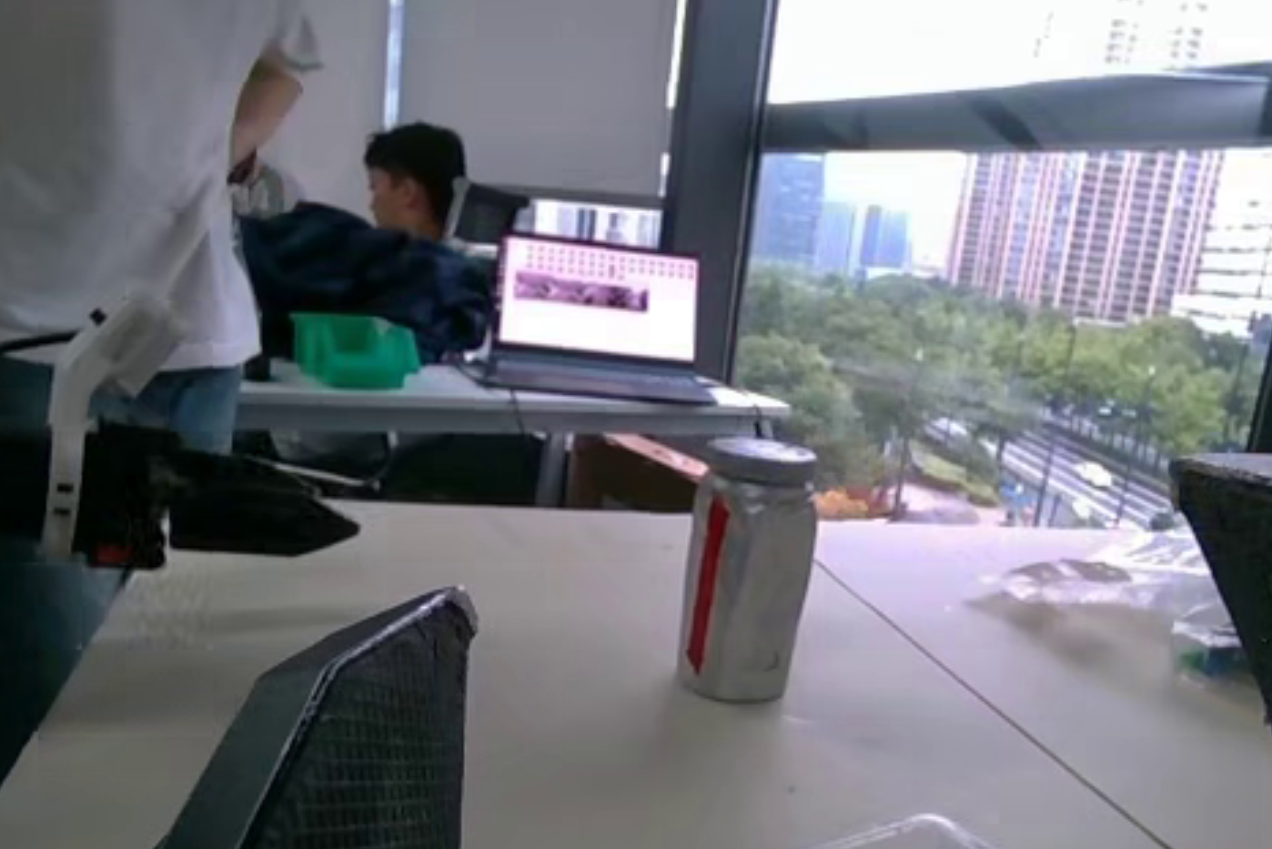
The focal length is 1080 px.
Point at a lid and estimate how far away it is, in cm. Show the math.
Pixel: (765, 462)
Edge pixels: (711, 452), (814, 469)
Apparent size = √((814 − 711)² + (469 − 452)²) = 104 px
Actual size ≈ 4.5 cm
Depth = focal length × actual size ÷ apparent size = 1080 × 4.5 ÷ 104 = 46.7 cm
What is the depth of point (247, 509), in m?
0.440
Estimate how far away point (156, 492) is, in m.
0.415
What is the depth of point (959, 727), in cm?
48.6
